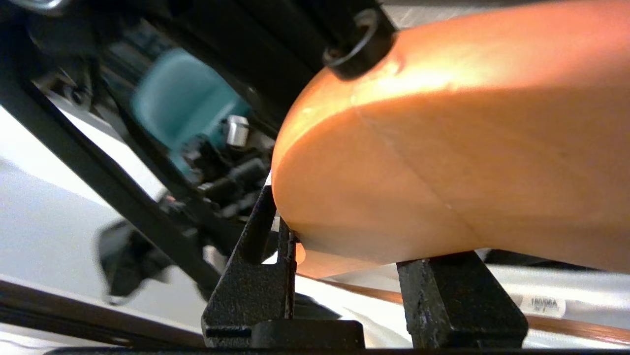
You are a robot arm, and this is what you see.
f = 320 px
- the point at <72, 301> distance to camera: 1053 mm.
